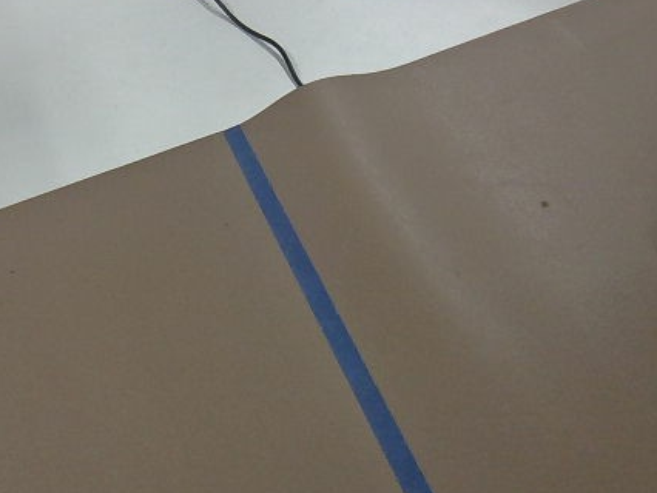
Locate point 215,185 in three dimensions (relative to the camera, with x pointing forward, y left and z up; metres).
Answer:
(0.369, 0.059, 0.032)

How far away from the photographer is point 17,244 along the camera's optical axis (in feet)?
1.157

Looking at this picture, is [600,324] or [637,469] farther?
[600,324]

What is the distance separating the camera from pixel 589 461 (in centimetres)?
28.7

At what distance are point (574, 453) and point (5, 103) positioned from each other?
1.579ft

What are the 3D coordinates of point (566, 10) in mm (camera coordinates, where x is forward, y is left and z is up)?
(431, -139, 139)

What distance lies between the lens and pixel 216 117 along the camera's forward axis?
0.538 m

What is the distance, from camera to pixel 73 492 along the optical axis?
0.286m

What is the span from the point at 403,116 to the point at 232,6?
0.284 metres

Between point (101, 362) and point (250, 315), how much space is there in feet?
0.231

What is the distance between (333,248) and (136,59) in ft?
1.048

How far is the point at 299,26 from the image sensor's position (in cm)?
59.2

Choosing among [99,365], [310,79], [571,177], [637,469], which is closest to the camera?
[637,469]

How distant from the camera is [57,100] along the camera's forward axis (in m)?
0.554

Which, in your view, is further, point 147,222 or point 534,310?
point 147,222

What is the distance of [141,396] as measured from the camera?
30.7 cm

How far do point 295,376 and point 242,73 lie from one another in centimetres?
32.3

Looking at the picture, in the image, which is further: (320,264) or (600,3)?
(600,3)

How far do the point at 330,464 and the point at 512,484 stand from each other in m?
0.071

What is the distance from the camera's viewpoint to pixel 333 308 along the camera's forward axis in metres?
0.327

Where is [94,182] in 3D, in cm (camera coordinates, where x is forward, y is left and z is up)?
(37.2, 12.3, 3.4)

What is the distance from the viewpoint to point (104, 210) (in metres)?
0.362

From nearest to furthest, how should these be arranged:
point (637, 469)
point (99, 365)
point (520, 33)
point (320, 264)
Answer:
point (637, 469) < point (99, 365) < point (320, 264) < point (520, 33)
